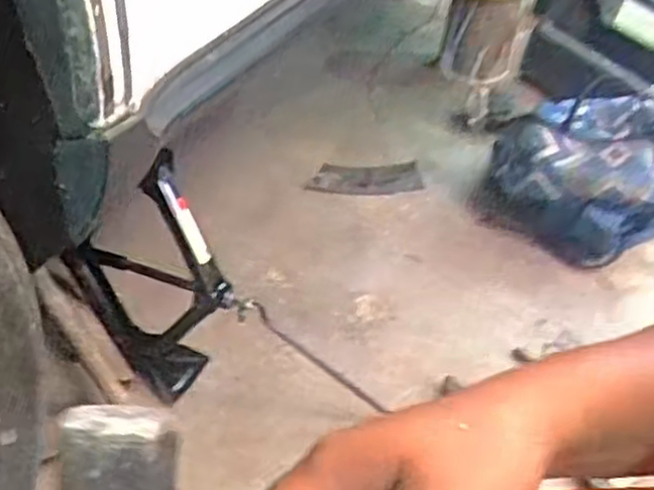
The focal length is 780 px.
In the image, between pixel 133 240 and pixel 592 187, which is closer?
pixel 133 240

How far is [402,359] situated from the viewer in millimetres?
1150

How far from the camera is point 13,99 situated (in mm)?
554

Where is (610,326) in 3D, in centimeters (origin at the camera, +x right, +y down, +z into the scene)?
(43.1, 12.8, 129.2)

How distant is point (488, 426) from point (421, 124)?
1.42m

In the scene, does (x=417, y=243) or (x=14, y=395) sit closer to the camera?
(x=14, y=395)

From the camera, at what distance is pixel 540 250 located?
1.44 meters

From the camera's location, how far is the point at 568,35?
195.0cm

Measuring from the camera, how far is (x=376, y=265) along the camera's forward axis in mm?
1348

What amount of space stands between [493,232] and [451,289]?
20.8 centimetres

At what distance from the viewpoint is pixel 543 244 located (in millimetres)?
1458

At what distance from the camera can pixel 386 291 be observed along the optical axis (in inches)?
51.10

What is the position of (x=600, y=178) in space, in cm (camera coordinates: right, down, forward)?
(43.5, -10.5, 136.3)

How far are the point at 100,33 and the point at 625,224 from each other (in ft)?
3.61

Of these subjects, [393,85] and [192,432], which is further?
[393,85]

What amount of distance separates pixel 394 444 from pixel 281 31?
696mm

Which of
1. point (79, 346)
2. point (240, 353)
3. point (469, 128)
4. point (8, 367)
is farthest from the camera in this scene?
point (469, 128)

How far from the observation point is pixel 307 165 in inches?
58.41

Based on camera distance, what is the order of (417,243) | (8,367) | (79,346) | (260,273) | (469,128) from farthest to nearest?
(469,128) → (417,243) → (260,273) → (79,346) → (8,367)

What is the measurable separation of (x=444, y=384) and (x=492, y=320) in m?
0.20

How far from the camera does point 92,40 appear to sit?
49.4 centimetres

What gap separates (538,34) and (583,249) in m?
0.68

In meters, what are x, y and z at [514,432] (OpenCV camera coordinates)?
(0.081, 0.084, 0.360)
